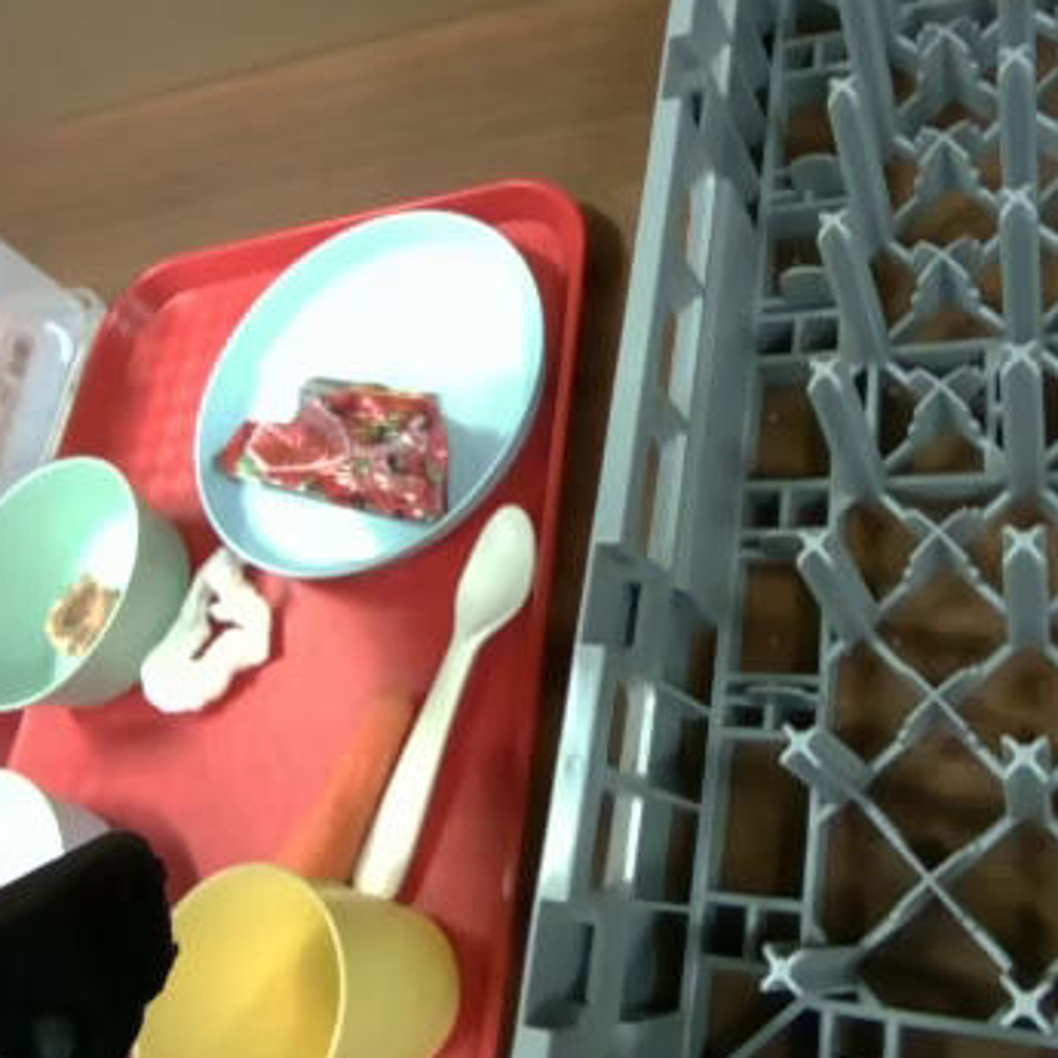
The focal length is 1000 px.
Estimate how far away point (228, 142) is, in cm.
59.7
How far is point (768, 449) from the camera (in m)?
0.380
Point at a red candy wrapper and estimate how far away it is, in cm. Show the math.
Position in the image: (360, 446)
Edge pixels: (329, 500), (349, 385)
Span in the image = √((349 - 329)² + (500 - 385)²) = 117 px
Physical span ≈ 5.2 cm
Depth = focal length · physical span / span in the image = 1000 · 5.2 / 117 = 44.4 cm
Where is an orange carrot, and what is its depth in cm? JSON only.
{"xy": [320, 854], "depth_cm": 36.4}
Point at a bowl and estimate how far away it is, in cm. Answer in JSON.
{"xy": [69, 525], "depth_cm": 47.4}
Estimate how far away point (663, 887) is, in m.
0.308
